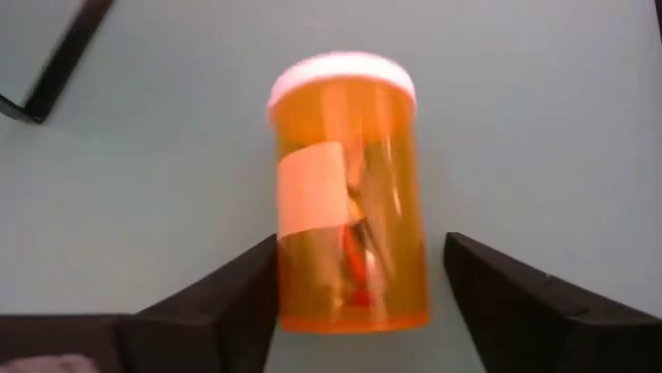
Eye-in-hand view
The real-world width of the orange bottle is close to 0.038 m.
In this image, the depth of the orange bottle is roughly 0.078 m.
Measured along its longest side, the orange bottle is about 0.070 m.
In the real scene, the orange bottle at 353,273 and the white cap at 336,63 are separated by 0.054 m, point to point.
